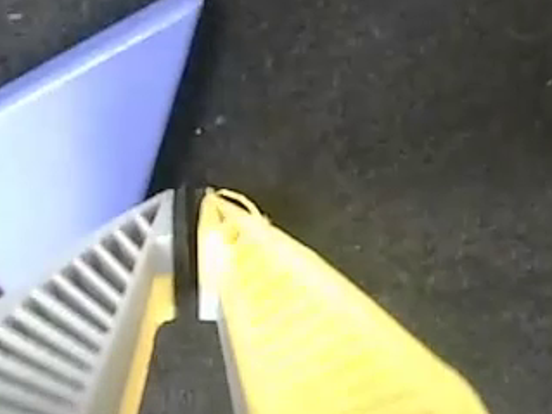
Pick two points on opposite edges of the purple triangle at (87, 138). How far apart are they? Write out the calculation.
Actual size ≈ 2.4 cm
Edge pixels: (44, 64), (127, 208)
Size in the image = √((127 − 44)² + (208 − 64)²) = 166 px
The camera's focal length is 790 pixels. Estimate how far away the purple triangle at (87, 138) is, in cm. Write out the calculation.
Distance = focal length × actual size / size in the image = 790 × 2.4 / 166 = 11.4 cm
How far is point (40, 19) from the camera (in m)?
0.111
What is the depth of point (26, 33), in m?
0.112
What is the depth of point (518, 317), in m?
0.132
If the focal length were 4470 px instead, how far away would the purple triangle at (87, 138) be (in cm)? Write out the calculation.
Distance = focal length × actual size / size in the image = 4470 × 2.4 / 166 = 64.6 cm
